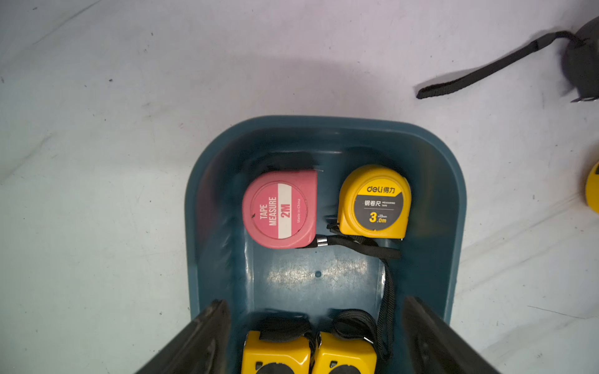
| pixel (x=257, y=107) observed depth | 16.3 centimeters. |
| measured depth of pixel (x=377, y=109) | 17.3 centimeters. |
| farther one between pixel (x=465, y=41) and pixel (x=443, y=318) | Pixel (x=465, y=41). |
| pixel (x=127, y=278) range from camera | 17.6 centimeters. |
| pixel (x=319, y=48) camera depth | 16.0 centimeters. |
